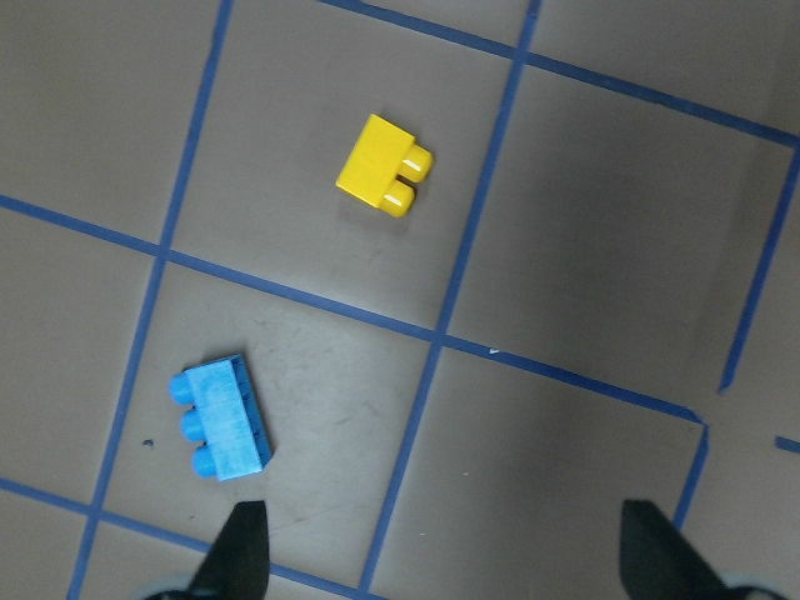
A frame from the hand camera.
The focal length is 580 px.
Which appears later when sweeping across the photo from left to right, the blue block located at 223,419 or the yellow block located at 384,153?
The yellow block

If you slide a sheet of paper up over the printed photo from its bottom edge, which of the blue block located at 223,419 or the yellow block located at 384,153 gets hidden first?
The blue block

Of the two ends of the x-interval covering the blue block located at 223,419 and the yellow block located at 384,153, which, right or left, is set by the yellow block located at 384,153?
Right

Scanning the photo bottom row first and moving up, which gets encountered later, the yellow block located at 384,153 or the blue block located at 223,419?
The yellow block

